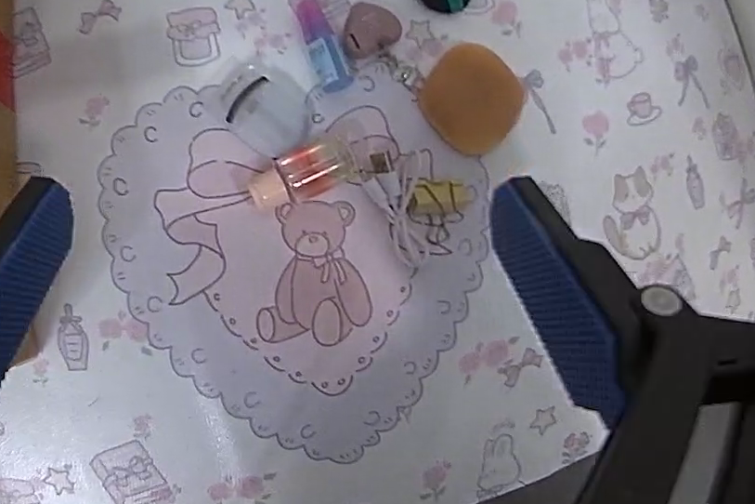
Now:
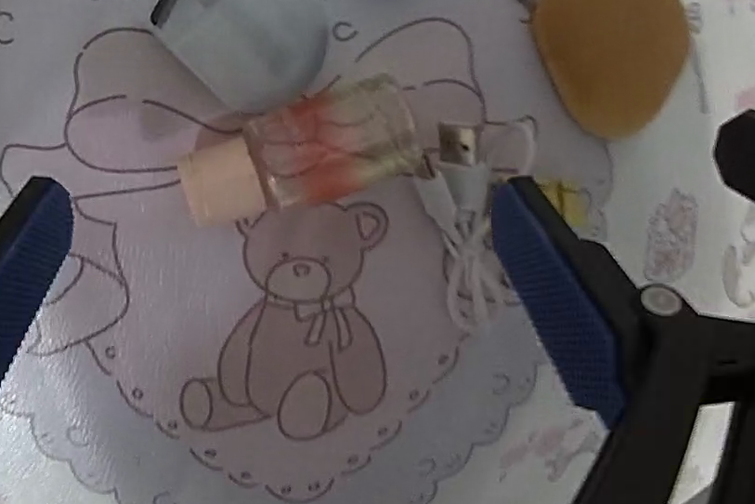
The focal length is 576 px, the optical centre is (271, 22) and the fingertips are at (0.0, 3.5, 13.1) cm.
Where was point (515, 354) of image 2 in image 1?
[449, 287]
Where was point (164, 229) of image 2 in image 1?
[242, 224]
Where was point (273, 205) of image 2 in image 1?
[293, 205]
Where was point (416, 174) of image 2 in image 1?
[360, 180]
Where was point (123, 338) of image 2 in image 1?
[223, 288]
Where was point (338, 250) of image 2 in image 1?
[330, 227]
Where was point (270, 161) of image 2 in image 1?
[289, 181]
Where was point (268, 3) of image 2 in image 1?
[279, 107]
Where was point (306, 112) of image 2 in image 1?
[302, 156]
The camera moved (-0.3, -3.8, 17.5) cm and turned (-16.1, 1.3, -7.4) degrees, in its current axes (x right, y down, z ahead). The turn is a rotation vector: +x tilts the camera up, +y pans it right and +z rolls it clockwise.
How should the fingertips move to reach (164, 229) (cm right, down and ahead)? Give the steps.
Same point in image 1: (242, 224)
Lens distortion: small
With the camera's turn undone = (242, 224) rotated by (16.1, -1.3, 7.4) degrees = (216, 49)
Shift in y = 49 - 229 = -180 px
Pixels from centre = 49 - 22 = 27 px
Depth = (focal length * move down - pixels from centre * move ahead) / shift = (576 * (-3.8) - 27 * 17.5) / (-180) = (-2188.8 - 472.5) / (-180) = -2661.3 / (-180) = 14.8 cm
Right of the camera ≈ -2.9 cm
Down from the camera ≈ 5.6 cm
From the fingertips = (right, down, depth) - fingertips = (-2.9, 5.6, 14.8) - (0.0, 3.5, 13.1) = (-2.9, 2.1, 1.7) cm
Would closing now pinch that exact spot? no
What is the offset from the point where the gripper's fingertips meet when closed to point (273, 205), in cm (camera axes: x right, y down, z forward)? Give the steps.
Same point in image 1: (293, 205)
Lens distortion: small
With the camera's turn undone = (293, 205) rotated by (16.1, -1.3, 7.4) degrees = (267, 38)
Shift in y = 38 - 205 = -167 px
Pixels from centre = 38 - 22 = 16 px
Depth = (focal length * move down - pixels from centre * move ahead) / shift = (576 * (-3.8) - 16 * 17.5) / (-167) = (-2188.8 - 280) / (-167) = -2468.8 / (-167) = 14.8 cm
Right of the camera ≈ 0.0 cm
Down from the camera ≈ 4.9 cm
From the fingertips = (right, down, depth) - fingertips = (0.0, 4.9, 14.8) - (0.0, 3.5, 13.1) = (0.0, 1.4, 1.7) cm
Would closing now pinch that exact spot? maybe
